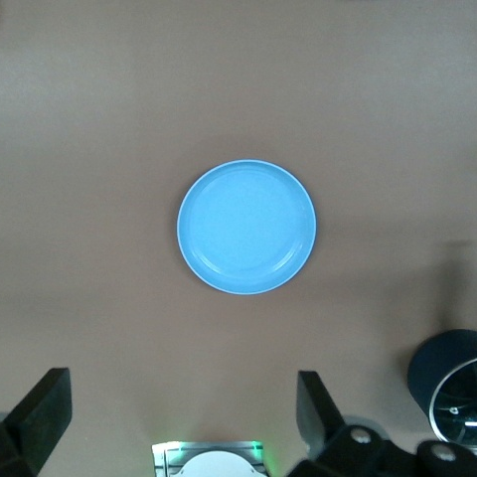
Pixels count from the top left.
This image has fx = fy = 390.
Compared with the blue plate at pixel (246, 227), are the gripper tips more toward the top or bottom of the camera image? Bottom.
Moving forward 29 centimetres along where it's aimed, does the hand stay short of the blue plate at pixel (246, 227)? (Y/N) Y.
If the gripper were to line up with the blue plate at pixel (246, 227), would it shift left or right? Right!
